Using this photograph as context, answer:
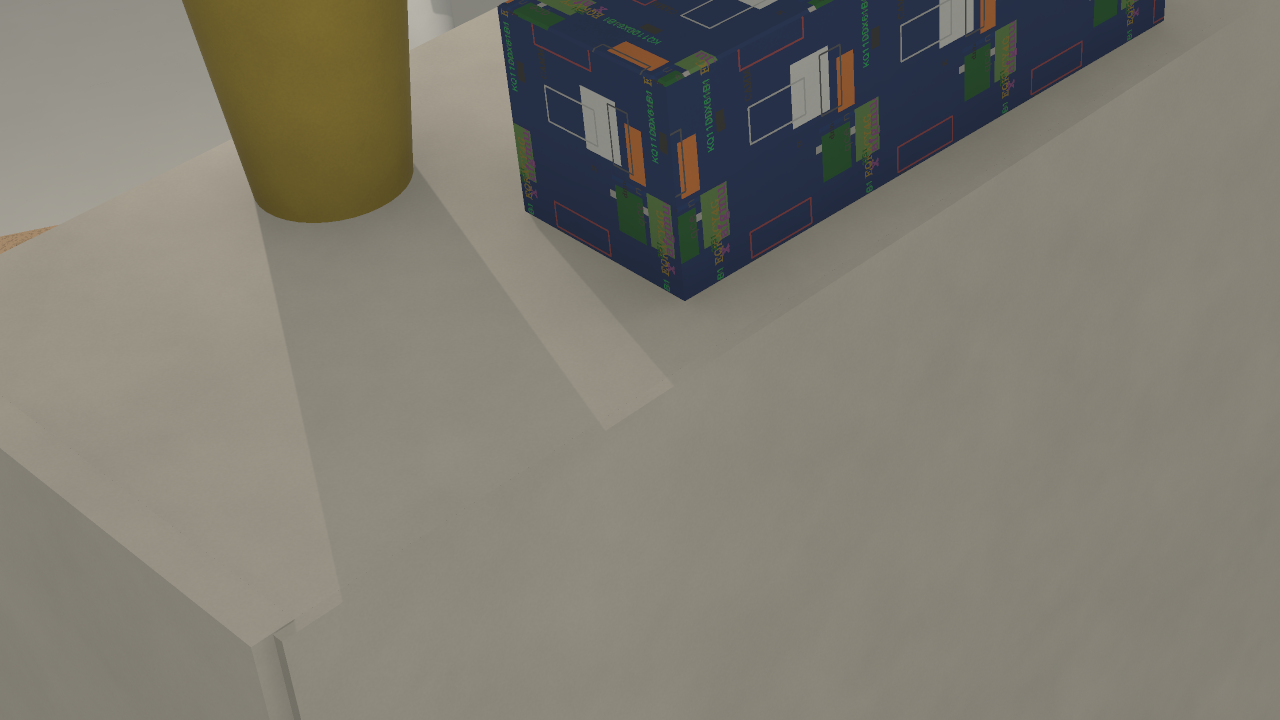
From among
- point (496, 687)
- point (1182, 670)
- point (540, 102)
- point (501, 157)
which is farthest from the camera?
point (1182, 670)

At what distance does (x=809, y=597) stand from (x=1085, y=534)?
0.497ft

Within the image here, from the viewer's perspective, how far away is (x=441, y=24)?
174.8cm

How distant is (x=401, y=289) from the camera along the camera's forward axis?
2.021 feet

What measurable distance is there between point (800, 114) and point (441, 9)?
1.18m

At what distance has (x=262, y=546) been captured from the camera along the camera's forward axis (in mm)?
532

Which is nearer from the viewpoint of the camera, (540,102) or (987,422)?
(540,102)

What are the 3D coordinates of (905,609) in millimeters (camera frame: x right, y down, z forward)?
(84, 79, 698)

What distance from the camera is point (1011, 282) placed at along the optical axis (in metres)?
0.67

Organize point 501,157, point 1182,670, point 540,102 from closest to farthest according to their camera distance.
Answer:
point 540,102 < point 501,157 < point 1182,670

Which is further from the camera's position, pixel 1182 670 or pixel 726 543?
pixel 1182 670

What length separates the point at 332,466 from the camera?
0.55 m

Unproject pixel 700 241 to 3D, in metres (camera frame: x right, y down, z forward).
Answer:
(0.016, -0.032, 0.593)

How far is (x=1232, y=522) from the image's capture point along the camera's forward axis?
2.781 ft

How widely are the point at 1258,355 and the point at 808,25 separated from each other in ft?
0.98

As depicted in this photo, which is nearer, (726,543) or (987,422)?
(726,543)

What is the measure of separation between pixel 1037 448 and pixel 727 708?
145 mm

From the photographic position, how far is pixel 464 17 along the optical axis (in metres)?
1.91

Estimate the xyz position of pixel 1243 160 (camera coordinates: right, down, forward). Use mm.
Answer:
(202, -67, 740)

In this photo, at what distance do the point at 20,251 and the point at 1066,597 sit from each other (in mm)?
372

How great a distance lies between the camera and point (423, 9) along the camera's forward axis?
1.73m

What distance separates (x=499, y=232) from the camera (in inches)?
25.01

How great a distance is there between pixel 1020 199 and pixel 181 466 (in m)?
0.26
